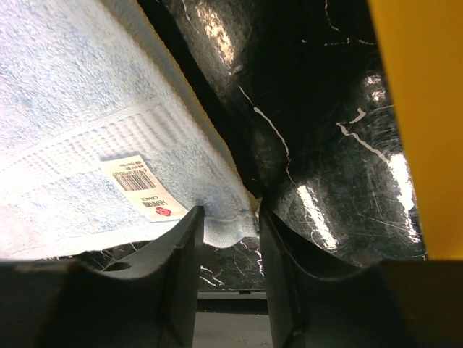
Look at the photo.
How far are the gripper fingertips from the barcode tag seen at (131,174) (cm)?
5.4 cm

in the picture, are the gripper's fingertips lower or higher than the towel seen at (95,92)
lower

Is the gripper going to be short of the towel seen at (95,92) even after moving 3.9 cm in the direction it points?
no

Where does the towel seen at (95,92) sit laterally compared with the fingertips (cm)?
left by 5.4 cm

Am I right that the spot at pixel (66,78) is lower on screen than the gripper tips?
no

